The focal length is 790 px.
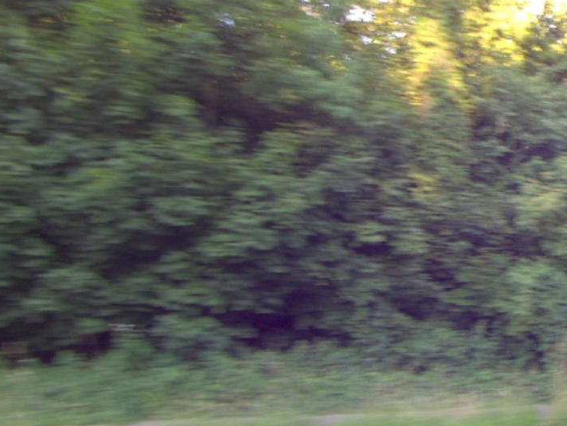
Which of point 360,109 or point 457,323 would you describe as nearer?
point 360,109

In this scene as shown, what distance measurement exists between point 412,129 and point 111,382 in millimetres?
7628

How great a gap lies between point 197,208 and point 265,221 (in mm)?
1067

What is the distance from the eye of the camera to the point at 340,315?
546 inches

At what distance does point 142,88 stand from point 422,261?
18.5ft

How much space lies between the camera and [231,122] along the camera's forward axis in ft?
52.3

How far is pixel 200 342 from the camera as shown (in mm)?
12915

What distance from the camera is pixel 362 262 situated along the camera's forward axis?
44.8ft

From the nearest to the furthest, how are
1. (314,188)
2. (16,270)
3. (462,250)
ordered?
(16,270), (314,188), (462,250)

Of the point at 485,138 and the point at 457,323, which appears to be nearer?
the point at 457,323

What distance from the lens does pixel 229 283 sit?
12.9 meters

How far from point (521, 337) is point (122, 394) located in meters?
6.94

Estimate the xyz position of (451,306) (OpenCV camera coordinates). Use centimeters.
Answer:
(310, 165, 1453)

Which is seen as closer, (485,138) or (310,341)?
(310,341)

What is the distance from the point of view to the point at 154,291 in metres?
12.9

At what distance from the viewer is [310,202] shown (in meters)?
13.7

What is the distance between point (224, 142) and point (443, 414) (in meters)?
7.73

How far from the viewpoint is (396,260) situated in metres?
14.7

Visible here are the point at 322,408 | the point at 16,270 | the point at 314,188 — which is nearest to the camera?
the point at 322,408

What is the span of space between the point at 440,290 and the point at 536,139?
4210mm

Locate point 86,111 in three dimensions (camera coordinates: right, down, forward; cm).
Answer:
(-307, -154, 1429)

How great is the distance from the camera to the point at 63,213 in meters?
12.4

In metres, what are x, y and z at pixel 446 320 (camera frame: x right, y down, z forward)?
(3.03, 1.91, 14.67)
